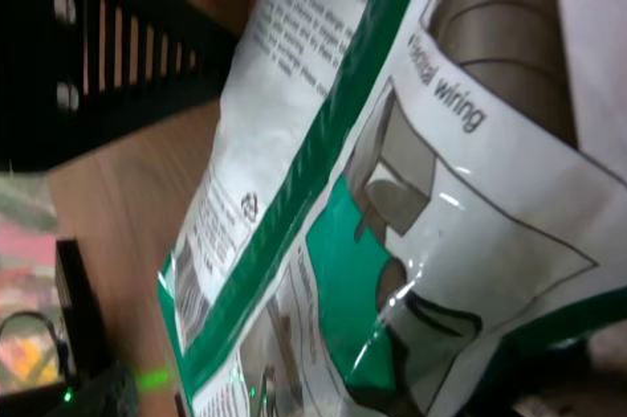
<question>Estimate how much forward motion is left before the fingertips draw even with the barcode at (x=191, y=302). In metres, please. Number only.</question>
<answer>0.071</answer>
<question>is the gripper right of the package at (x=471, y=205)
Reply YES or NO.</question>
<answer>NO.</answer>
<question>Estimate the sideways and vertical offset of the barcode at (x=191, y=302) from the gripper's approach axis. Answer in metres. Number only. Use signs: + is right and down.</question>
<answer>-0.029, 0.023</answer>
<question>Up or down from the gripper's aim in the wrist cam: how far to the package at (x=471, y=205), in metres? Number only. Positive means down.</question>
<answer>-0.051</answer>
